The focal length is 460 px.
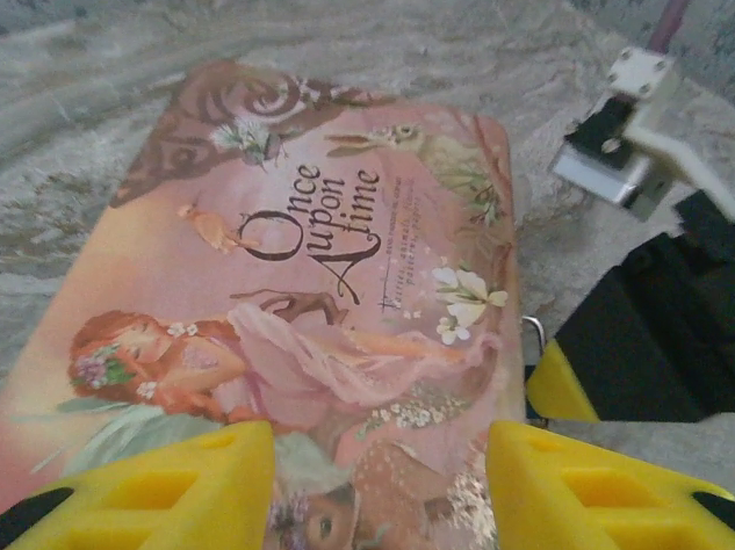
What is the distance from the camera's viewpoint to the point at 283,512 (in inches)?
5.54

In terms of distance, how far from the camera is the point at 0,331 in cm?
24.1

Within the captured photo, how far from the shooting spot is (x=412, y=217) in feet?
0.689

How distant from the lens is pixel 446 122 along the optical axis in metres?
0.250

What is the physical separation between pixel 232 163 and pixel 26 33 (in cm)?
30.1

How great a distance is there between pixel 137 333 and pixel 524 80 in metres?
0.411

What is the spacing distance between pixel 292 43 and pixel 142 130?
0.535ft

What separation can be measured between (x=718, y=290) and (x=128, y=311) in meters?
0.194

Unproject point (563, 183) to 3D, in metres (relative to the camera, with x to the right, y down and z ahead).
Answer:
(0.158, -0.073, 0.362)

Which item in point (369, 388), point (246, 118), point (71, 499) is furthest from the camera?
point (246, 118)

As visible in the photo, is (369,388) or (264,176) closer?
(369,388)

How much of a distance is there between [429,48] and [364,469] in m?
0.409

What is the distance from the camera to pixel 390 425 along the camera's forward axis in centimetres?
15.9

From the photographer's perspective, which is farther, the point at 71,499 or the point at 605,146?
the point at 605,146

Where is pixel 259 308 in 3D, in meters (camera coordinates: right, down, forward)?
(-0.041, 0.013, 0.176)

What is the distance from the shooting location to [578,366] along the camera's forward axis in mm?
177

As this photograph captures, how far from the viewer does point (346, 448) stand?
0.502 feet

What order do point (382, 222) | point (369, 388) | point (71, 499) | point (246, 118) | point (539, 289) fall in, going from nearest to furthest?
1. point (71, 499)
2. point (369, 388)
3. point (382, 222)
4. point (246, 118)
5. point (539, 289)

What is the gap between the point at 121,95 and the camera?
0.346 meters

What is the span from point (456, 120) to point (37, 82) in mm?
315

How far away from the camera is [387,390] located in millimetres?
166

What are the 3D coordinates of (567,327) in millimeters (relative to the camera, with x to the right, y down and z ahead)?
(80, 21, 181)

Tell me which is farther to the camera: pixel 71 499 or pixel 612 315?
pixel 612 315
